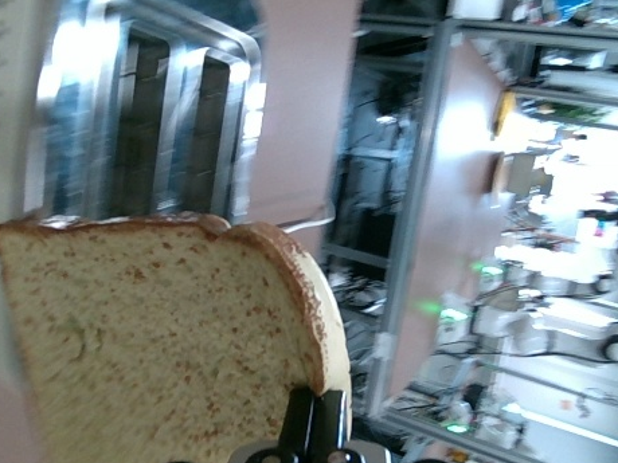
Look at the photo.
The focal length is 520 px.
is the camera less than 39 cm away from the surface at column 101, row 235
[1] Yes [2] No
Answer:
[1]
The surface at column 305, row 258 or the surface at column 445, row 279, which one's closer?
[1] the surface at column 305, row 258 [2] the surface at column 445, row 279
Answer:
[1]
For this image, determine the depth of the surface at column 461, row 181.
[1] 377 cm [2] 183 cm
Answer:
[2]
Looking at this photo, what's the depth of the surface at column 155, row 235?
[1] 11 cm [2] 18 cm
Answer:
[2]
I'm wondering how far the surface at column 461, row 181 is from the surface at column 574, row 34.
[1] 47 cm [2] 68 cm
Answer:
[2]
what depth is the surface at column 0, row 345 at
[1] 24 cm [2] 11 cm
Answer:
[1]
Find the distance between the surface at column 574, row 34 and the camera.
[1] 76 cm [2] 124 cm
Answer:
[2]
